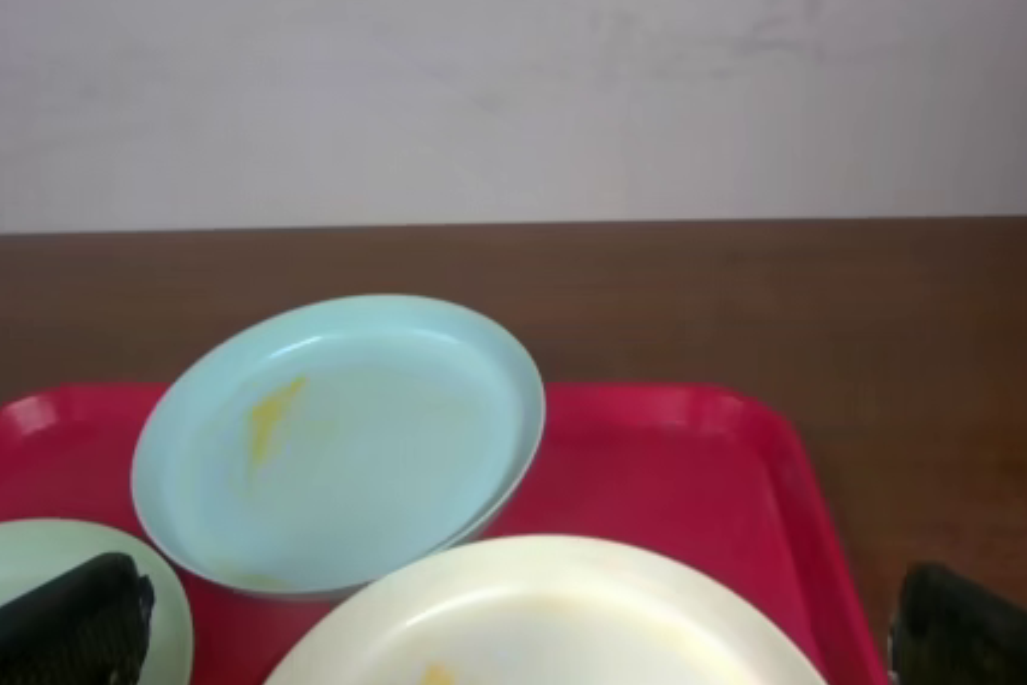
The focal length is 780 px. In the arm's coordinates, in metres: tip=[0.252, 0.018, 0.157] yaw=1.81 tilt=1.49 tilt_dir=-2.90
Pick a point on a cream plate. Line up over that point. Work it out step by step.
Cream plate: pixel (571, 652)
Spot straight below the gripper: below the picture
Error right in the picture ≈ 0.009 m
Error up in the picture ≈ 0.114 m
Picture right, in the arm's axes = (cos(yaw), sin(yaw)) = (cos(1.81), sin(1.81)) = (-0.237, 0.972)
Picture up, in the arm's axes = (-sin(yaw), cos(yaw)) = (-0.972, -0.237)
Move = error right × picture right + error up × picture up = 0.009 × (-0.237, 0.972) + 0.114 × (-0.972, -0.237) = (-0.113, -0.018) m
New position = tip + move = (0.252, 0.018) + (-0.113, -0.018) = (0.139, 0.000) m
Distance to move = √((-0.113)² + (-0.018)²) = 0.114 m
Lined up before moving (within 0.02 m)? 0.114 ≥ 0.02, so no
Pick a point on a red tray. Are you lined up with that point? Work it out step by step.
Red tray: pixel (715, 460)
Spot straight below the gripper: below the picture
Error right in the picture ≈ 0.083 m
Error up in the picture ≈ 0.222 m
Picture right, in the arm's axes = (cos(yaw), sin(yaw)) = (cos(1.81), sin(1.81)) = (-0.237, 0.972)
Picture up, in the arm's axes = (-sin(yaw), cos(yaw)) = (-0.972, -0.237)
Move = error right × picture right + error up × picture up = 0.083 × (-0.237, 0.972) + 0.222 × (-0.972, -0.237) = (-0.235, 0.028) m
New position = tip + move = (0.252, 0.018) + (-0.235, 0.028) = (0.017, 0.046) m
Distance to move = √((-0.235)² + 0.028²) = 0.237 m
Lined up (within 0.02 m)? 0.237 ≥ 0.02, so no
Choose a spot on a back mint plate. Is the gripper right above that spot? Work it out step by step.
Back mint plate: pixel (342, 433)
Spot straight below the gripper: below the picture
Error right in the picture ≈ -0.096 m
Error up in the picture ≈ 0.240 m
Picture right, in the arm's axes = (cos(yaw), sin(yaw)) = (cos(1.81), sin(1.81)) = (-0.237, 0.972)
Picture up, in the arm's axes = (-sin(yaw), cos(yaw)) = (-0.972, -0.237)
Move = error right × picture right + error up × picture up = -0.096 × (-0.237, 0.972) + 0.240 × (-0.972, -0.237) = (-0.211, -0.150) m
New position = tip + move = (0.252, 0.018) + (-0.211, -0.150) = (0.041, -0.132) m
Distance to move = √((-0.211)² + (-0.150)²) = 0.259 m
Lined up (within 0.02 m)? 0.259 ≥ 0.02, so no
